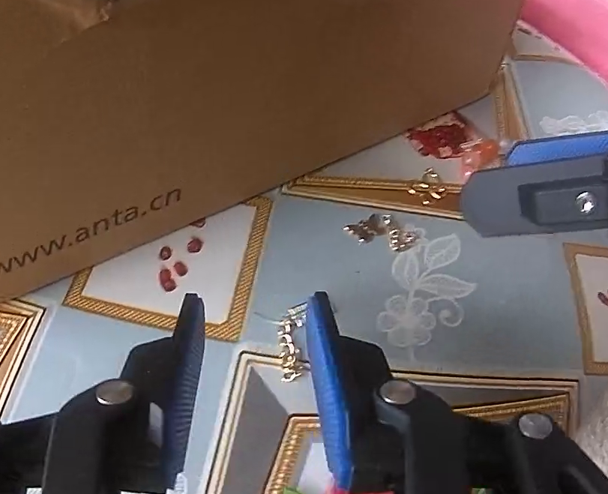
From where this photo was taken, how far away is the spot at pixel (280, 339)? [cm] 15.9
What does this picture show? Gripper jaws reach over a surface with a patterned covering, where small gold-coloured pieces lie near a cardboard box, with another blue and grey jaw at the right.
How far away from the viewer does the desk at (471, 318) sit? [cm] 17.1
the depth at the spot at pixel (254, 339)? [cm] 15.7
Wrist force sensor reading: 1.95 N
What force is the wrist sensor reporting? The wrist sensor is reporting 1.95 N.
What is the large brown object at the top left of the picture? It is a cardboard box.
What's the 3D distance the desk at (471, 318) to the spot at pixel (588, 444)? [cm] 7.4
